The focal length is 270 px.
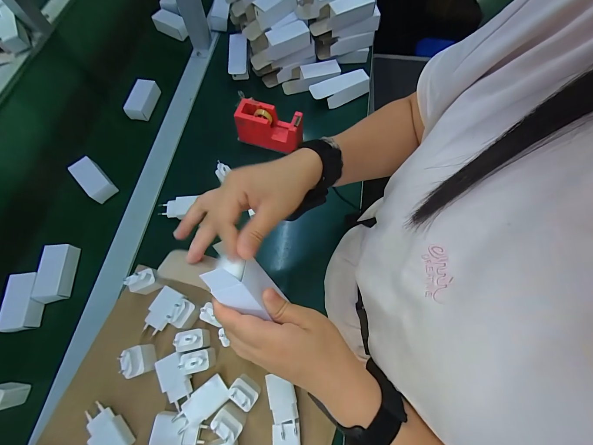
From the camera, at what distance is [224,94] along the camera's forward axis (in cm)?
63.3

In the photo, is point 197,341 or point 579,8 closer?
point 579,8

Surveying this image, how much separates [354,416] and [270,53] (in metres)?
0.641

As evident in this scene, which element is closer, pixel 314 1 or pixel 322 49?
pixel 314 1

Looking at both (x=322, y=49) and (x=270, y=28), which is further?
(x=322, y=49)

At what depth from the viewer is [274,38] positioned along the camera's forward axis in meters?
0.568

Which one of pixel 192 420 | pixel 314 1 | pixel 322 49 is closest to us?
pixel 192 420

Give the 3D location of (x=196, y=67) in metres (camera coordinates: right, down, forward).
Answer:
(-0.250, -0.387, 0.677)

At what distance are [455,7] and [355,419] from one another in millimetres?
1725

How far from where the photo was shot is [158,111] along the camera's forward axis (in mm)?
656

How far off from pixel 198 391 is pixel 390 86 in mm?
824

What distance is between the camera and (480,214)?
0.167 metres

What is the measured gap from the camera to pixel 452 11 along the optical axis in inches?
50.54

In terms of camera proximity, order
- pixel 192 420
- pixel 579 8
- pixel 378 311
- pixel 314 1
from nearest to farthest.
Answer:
pixel 579 8 < pixel 378 311 < pixel 192 420 < pixel 314 1

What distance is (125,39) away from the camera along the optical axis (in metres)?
0.738

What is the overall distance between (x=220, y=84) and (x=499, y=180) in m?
0.630

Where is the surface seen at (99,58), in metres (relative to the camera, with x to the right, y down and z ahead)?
(-0.553, -0.461, 0.762)

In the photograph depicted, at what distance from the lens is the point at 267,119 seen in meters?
0.514

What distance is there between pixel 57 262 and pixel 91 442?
0.285 m

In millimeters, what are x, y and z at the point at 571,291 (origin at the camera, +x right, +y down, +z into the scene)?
(126, 32, 124)

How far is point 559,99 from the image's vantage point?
0.458ft

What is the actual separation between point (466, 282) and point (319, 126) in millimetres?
533

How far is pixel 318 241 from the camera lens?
1.991 ft
